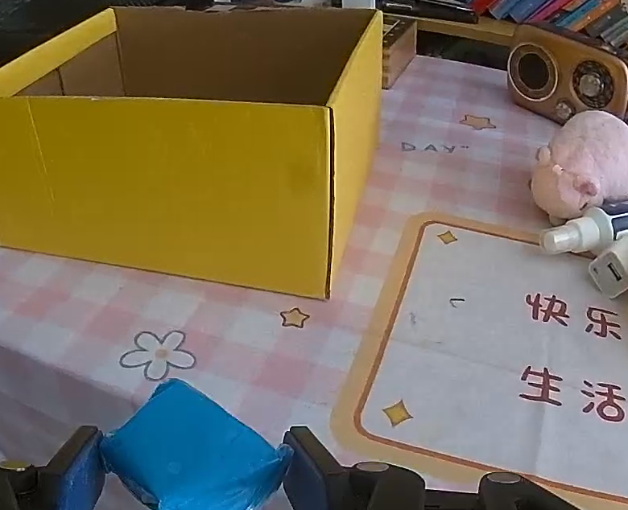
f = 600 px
Depth reading at point column 270, row 452? Answer in cm. Reply in plain English. I'd estimate 12.2 centimeters.
I'd like to know the distance between point column 428, row 413 and point column 180, row 82. Answer in cm. Reply in plain English. About 36.9 centimeters, straight-line.
Depth-wise, which is further back, point column 24, row 71 or point column 452, row 125? Reply in plain English. Point column 452, row 125 sits farther back.
how far is it point column 270, row 452 to point column 360, row 323
Answer in cm. Reply in plain English. 21.5 centimeters or so.
Which is farther from the spot the photo was taken from, point column 234, row 502 or point column 428, row 413? Reply in plain English. That's point column 428, row 413.
Depth comparison between point column 360, row 323 and point column 180, row 82: which is farther? Reply in plain English. Point column 180, row 82 lies farther out.
Calculate the distance from point column 24, row 71 to point column 234, row 502. Answer in cm. Reply in plain English. It comes to 37.3 centimeters.
